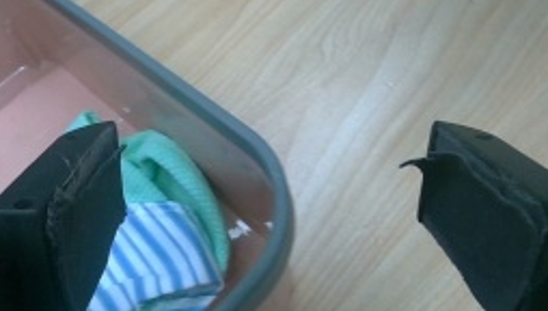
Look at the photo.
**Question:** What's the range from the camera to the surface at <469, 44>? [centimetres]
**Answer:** Depth: 27.5 centimetres.

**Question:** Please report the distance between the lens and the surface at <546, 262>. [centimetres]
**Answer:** Looks like 7.5 centimetres.

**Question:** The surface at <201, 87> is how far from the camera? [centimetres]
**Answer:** The surface at <201, 87> sits about 29.0 centimetres away.

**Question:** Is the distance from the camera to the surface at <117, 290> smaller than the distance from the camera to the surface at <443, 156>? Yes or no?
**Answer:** no

